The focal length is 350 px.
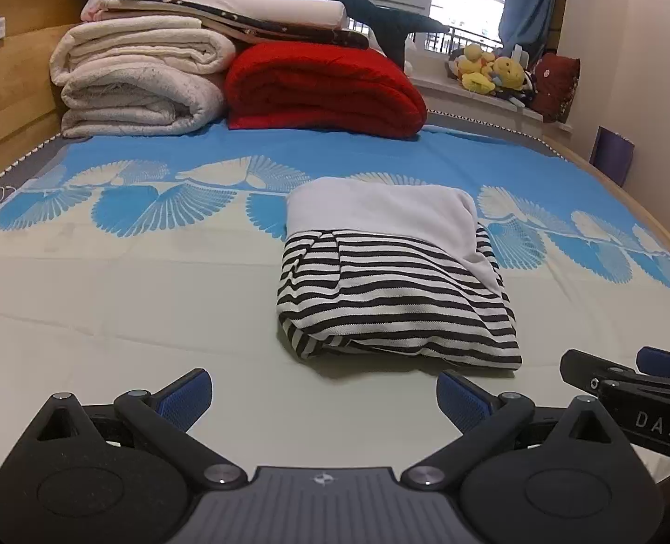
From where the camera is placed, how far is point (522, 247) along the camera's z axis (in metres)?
0.566

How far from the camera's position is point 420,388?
32.0 centimetres

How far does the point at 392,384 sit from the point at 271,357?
12.2 centimetres

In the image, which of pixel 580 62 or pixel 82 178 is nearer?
pixel 82 178

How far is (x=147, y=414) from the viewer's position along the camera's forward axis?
0.249 ft

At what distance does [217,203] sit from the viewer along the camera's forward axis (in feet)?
1.825

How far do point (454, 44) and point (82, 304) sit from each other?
2.464 m

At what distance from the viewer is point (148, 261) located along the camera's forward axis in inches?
16.64

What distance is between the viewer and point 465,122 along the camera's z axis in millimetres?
1318

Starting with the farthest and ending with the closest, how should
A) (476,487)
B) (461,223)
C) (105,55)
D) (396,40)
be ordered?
(396,40) > (105,55) > (461,223) > (476,487)

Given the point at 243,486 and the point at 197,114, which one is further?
the point at 197,114

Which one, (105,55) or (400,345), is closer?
(400,345)

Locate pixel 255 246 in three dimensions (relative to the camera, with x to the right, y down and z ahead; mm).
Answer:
(-110, -36, 472)

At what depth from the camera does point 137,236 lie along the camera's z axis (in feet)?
1.515

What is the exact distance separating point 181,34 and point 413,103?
0.705 m

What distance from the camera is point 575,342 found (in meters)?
0.386

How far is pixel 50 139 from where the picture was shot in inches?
30.76

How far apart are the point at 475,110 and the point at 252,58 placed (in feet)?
3.463

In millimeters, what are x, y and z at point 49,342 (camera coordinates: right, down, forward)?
(-330, 76, 293)

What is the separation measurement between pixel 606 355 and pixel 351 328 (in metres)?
0.386

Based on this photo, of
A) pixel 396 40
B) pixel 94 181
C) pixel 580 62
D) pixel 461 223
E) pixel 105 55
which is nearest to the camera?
pixel 461 223

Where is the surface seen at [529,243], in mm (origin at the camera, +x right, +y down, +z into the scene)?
(366, -57, 581)

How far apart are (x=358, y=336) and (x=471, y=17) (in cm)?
246.1
